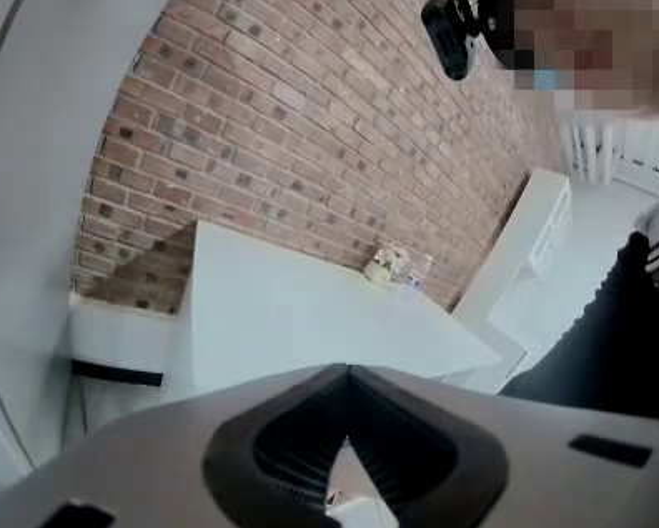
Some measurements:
Distance from the surface at (393,74) to the brick wall at (282,110) in millimetres? Tell me briefly. Somewhere around 425 millimeters.
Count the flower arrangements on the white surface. There is one flower arrangement.
What's the depth of the brick wall at (282,110) in this frame in millimetres? Tell me briefly. It's about 648 millimeters away.
Guess how far the surface at (298,338) is from the lens. Report lengths in millimetres. Tell me briefly. Around 457 millimeters.
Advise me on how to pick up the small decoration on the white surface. Grip its base gently, avoiding the flowers.
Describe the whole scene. A tilted indoor view shows a reddish-brown patterned wall behind pale furniture, with a small flower arrangement resting on a white surface. A person in dark clothing is partly visible at the right, with a pixelated patch at the top right. The grey and black parts of a gripper fill the bottom of the frame.
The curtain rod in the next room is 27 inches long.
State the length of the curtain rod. 27 inches.
